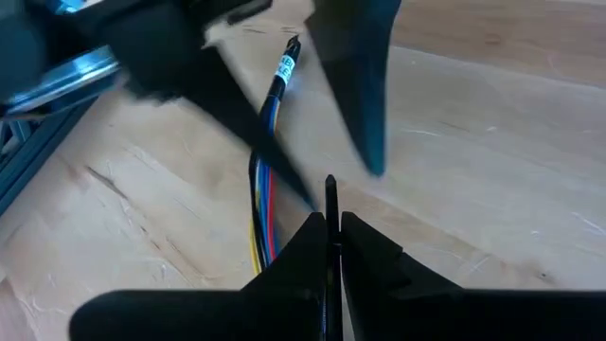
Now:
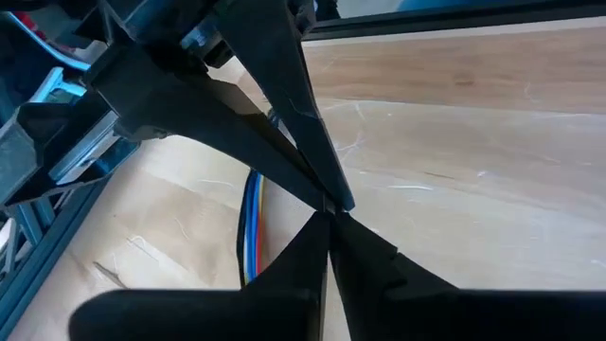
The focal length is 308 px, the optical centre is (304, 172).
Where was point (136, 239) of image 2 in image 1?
[134, 149]
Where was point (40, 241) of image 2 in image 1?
[28, 138]
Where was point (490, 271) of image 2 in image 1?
[481, 212]
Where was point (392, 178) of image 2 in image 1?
[405, 122]
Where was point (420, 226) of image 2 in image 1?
[425, 168]
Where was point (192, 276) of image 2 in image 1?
[193, 187]
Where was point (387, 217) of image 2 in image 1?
[395, 156]
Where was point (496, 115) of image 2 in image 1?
[516, 77]
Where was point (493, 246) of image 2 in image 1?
[489, 192]
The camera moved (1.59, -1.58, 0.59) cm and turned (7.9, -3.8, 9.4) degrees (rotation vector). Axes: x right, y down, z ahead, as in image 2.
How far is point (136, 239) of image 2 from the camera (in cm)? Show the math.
Match in image 1: (134, 149)
Lens distortion: small
Corrected for the turn = (134, 149) rotated by (-7.9, 3.8, -9.4) degrees = (161, 217)
Disparity in x = 161 − 136 = 25 px
Pixels from centre = 161 − 304 = -143 px
Depth = (focal length × move right − pixels from centre × move ahead) / disparity = (308 × 1.59 − (-143) × 0.59) / 25 = (489.72 − (-84.37)) / 25 = 574.09 / 25 = 23.0 cm
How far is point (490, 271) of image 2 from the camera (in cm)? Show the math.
Match in image 1: (481, 212)
Lens distortion: small
Corrected for the turn = (481, 212) rotated by (-7.9, 3.8, -9.4) degrees = (522, 225)
Disparity in y = 225 − 271 = -46 px
Pixels from centre = 225 − 172 = 53 px
Depth = (focal length × move down − pixels from centre × move ahead) / disparity = (308 × (-1.58) − 53 × 0.59) / (-46) = (-486.64 − 31.27) / (-46) = -517.91 / (-46) = 11.3 cm
